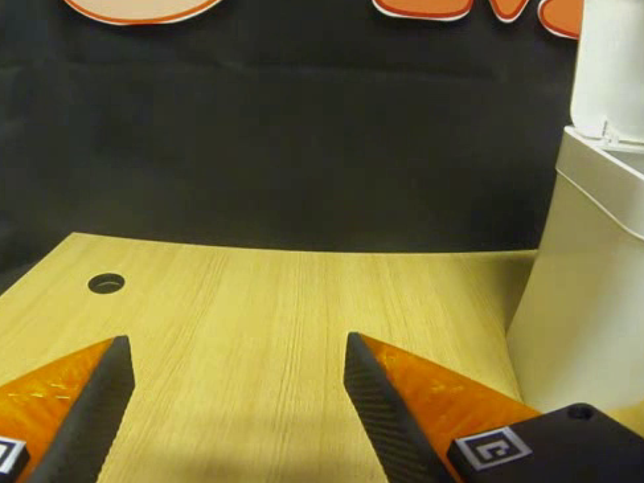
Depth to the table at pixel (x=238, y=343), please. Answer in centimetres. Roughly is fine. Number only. 46
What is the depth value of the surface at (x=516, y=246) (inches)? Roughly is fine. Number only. 24
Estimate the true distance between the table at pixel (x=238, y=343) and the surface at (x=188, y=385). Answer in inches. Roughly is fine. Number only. 3
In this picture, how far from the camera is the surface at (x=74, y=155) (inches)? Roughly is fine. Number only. 18
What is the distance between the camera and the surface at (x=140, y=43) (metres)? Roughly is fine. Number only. 0.38
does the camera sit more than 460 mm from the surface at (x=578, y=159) No.
